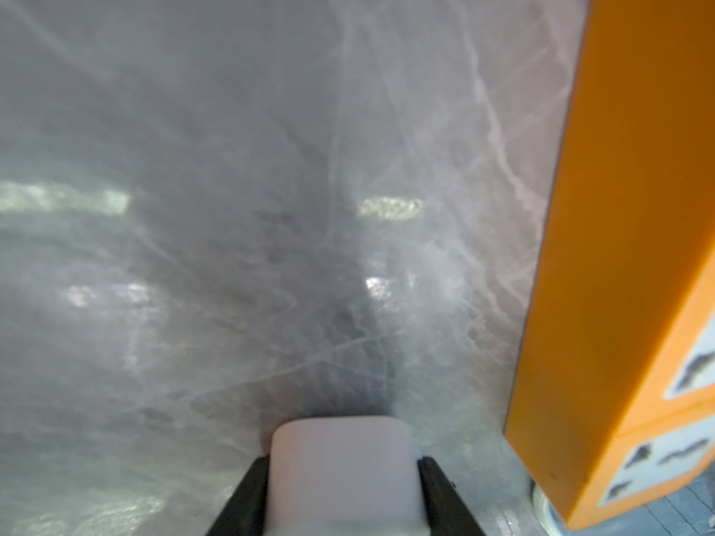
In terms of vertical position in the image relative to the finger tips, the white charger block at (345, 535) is further down.
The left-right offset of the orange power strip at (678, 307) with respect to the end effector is 0.054 m right.
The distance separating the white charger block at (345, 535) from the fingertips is 0.021 m.
